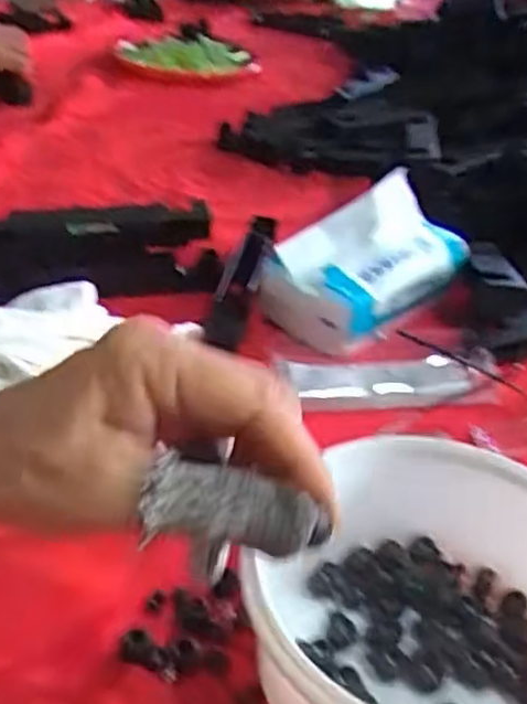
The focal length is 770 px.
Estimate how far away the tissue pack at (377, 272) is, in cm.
61.6
